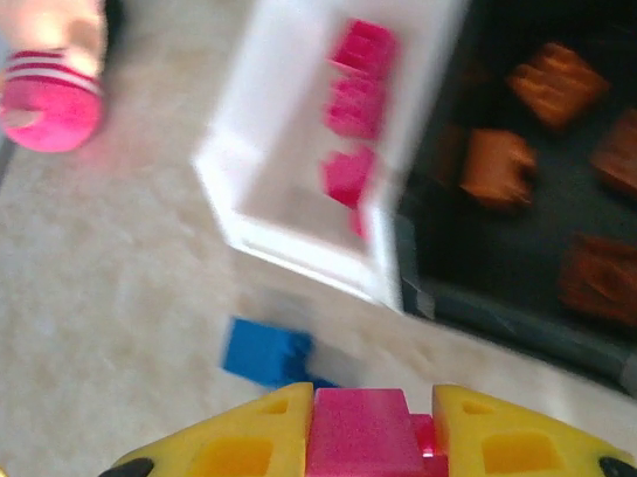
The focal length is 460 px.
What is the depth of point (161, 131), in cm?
38.9
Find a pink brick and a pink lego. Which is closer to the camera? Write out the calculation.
Pink brick: pixel (365, 462), depth ≈ 6.4 cm
Pink lego: pixel (365, 53), depth ≈ 28.2 cm
Depths: 6.4 < 28.2
Closer to the camera: pink brick
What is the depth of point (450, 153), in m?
0.21
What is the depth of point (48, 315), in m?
0.40
